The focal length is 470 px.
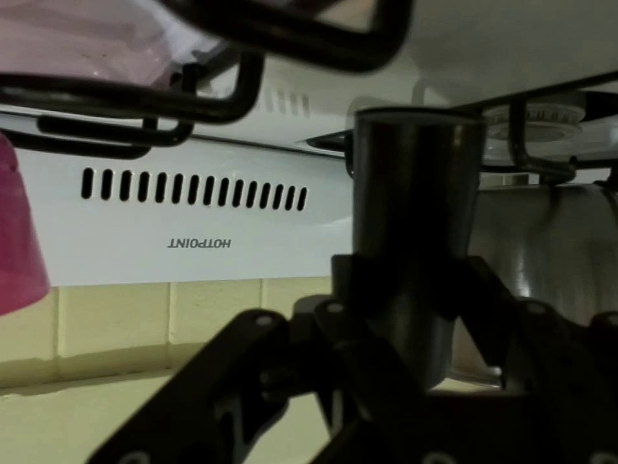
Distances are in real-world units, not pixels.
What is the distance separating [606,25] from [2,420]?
39.4 cm

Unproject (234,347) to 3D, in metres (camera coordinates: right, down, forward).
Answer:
(-0.017, 0.026, 0.107)

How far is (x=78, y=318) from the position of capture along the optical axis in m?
0.360

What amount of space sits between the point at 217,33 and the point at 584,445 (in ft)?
0.270

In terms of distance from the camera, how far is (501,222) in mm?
245

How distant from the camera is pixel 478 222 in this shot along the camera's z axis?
0.250 m

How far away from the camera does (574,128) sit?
277 millimetres

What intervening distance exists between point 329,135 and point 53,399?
269mm

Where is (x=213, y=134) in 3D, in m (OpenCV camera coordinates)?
(-0.063, -0.064, 0.311)

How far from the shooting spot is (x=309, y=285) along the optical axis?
1.509ft

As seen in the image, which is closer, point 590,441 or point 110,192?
point 590,441

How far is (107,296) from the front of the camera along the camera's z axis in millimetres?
369

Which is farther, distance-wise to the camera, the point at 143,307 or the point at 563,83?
the point at 143,307

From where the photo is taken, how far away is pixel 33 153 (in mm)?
273

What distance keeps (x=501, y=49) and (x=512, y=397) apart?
0.094 metres

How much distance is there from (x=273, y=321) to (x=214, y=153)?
0.224 metres

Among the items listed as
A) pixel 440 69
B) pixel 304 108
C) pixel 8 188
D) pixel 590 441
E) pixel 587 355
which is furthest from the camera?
pixel 304 108

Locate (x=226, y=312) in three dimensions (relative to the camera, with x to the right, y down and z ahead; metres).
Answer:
(-0.073, 0.072, 0.419)

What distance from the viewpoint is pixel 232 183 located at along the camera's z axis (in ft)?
1.100

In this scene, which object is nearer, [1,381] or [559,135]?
[559,135]

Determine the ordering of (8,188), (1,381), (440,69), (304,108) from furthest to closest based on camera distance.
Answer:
(1,381) → (304,108) → (440,69) → (8,188)

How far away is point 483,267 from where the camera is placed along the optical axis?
152 mm

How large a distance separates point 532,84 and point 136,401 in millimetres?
346
